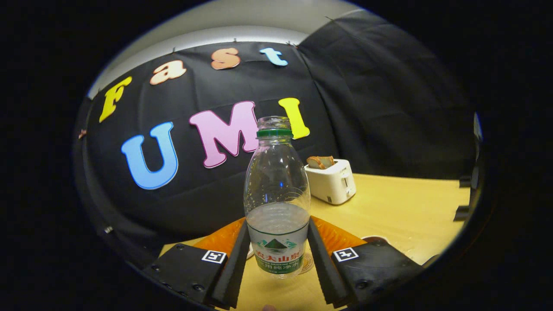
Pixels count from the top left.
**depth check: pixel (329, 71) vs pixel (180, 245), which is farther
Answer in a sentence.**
Given pixel (329, 71) and pixel (180, 245), the farther one from the lens is pixel (329, 71).

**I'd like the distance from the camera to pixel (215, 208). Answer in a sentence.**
From where the picture was taken, pixel (215, 208) is about 22.0 inches away.

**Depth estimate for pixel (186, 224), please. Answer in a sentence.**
Measured from the camera, pixel (186, 224) is 18.9 inches away.

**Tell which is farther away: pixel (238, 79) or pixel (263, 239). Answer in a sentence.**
As for pixel (238, 79) and pixel (263, 239), the farther away is pixel (238, 79).

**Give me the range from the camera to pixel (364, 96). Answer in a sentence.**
From the look of it, pixel (364, 96) is 29.3 inches from the camera.

